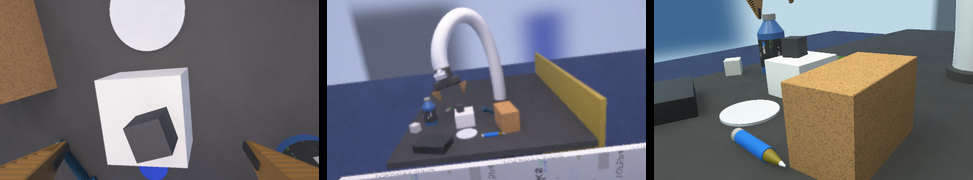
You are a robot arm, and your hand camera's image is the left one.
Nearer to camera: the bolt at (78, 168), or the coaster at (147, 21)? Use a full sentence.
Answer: Looking at the bolt at (78, 168) and the coaster at (147, 21), what sits nearer the lens is the coaster.
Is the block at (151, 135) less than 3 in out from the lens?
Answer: no
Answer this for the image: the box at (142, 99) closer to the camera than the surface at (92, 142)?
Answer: yes
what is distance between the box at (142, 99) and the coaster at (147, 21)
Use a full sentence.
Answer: distance from the box at (142, 99) to the coaster at (147, 21) is roughly 9.8 cm
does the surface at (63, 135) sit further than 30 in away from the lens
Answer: no
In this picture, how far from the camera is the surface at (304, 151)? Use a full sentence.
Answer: The surface at (304, 151) lies at roughly 20.6 cm from the camera.
